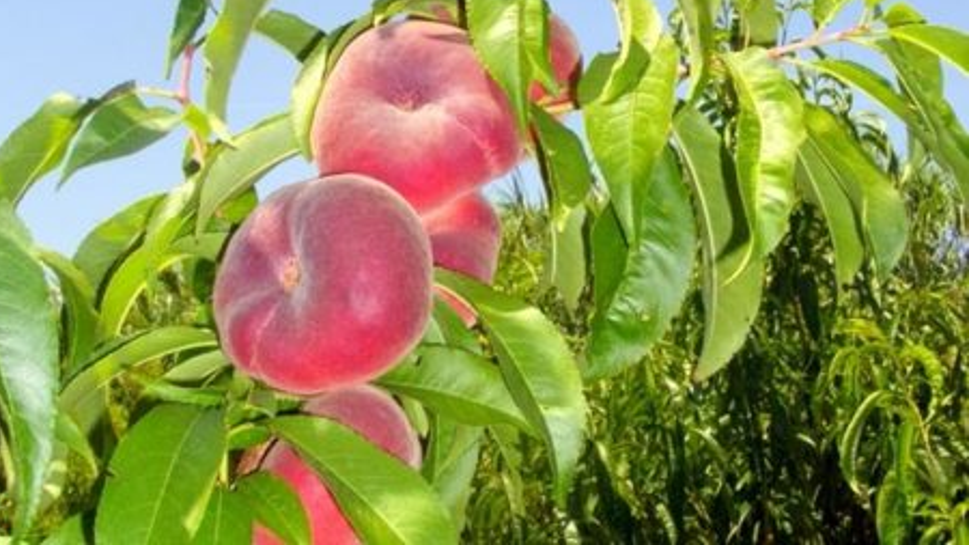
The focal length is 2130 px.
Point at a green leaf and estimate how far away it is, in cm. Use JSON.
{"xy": [720, 242], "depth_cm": 74.9}
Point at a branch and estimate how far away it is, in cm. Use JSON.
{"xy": [817, 42], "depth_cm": 73.0}
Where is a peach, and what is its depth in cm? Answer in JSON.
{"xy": [324, 285], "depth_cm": 68.7}
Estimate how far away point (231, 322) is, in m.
0.693
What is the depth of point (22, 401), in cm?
59.2
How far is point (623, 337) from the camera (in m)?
0.710
